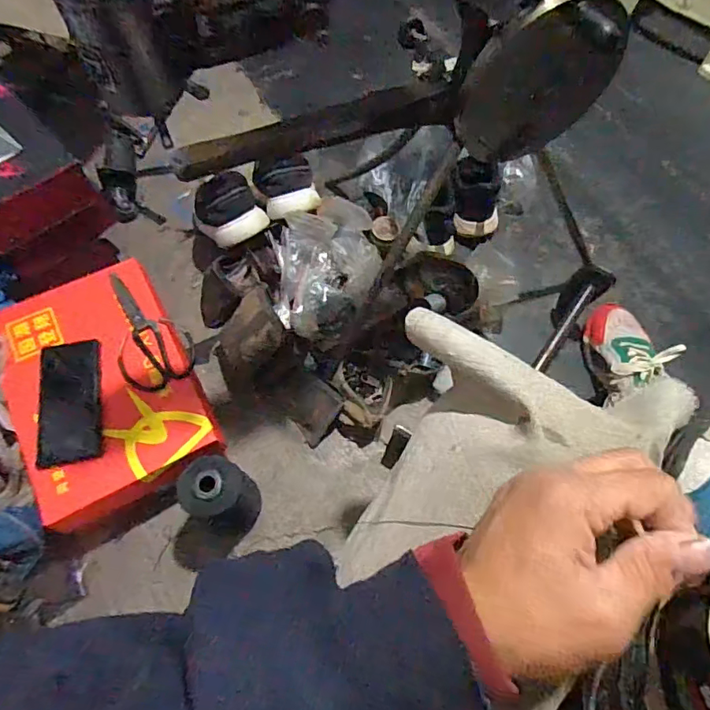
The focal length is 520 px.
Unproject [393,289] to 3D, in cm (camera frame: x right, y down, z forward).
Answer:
(6.1, -10.3, 80.9)

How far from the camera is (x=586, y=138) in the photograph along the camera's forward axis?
1025mm

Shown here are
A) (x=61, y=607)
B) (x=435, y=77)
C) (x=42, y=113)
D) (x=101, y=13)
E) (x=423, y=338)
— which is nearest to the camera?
(x=101, y=13)

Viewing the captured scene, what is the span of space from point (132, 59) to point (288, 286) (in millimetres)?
431

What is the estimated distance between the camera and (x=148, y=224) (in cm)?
93.5

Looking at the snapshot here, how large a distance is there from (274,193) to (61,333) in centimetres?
36.8

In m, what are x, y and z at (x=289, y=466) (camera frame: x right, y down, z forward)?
(-0.099, 0.169, 0.791)

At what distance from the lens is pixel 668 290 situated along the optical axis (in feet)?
3.282

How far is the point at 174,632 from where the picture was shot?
28.5 cm

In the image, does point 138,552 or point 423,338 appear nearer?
point 423,338

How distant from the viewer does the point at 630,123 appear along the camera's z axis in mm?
1039

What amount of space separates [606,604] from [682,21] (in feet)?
4.166

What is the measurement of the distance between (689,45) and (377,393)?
39.71 inches

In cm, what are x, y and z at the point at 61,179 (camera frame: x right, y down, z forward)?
(-45.4, -27.3, 80.8)

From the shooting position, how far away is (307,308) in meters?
0.742

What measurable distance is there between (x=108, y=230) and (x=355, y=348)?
0.474 metres

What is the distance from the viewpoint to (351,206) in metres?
0.821

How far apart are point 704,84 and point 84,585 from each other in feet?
4.715

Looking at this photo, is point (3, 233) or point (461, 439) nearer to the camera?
point (461, 439)

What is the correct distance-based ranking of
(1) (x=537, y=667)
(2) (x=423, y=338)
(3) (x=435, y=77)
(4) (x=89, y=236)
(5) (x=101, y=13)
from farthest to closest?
1. (4) (x=89, y=236)
2. (3) (x=435, y=77)
3. (2) (x=423, y=338)
4. (5) (x=101, y=13)
5. (1) (x=537, y=667)

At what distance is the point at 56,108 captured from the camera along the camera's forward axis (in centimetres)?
78.3

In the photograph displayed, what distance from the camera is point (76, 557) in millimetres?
695

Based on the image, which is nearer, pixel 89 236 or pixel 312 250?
pixel 312 250
